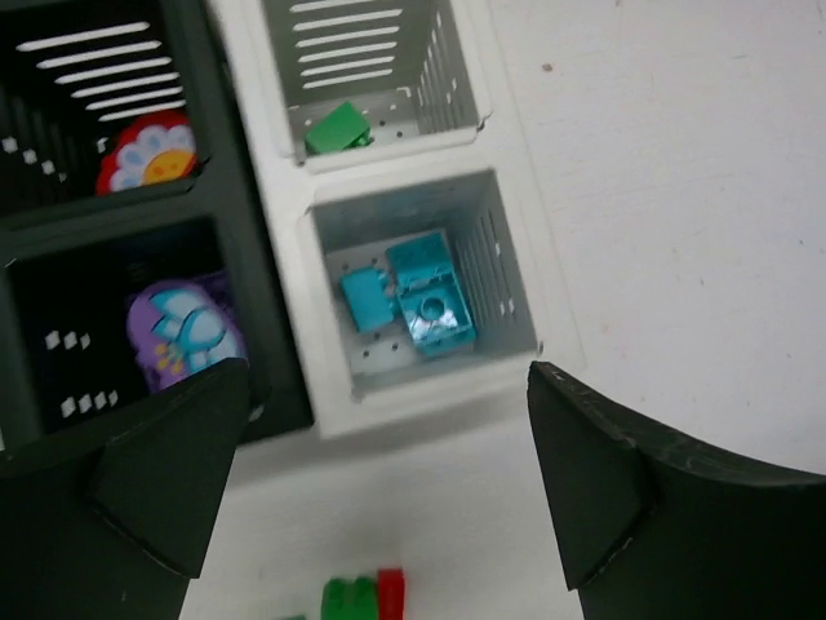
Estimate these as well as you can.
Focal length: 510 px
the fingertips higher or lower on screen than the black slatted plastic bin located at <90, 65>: Lower
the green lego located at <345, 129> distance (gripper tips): 16.7 centimeters
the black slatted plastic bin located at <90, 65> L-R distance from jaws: Left by 13.5 centimeters
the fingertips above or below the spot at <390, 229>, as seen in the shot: Below
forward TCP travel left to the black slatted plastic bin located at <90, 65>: 14.5 centimeters
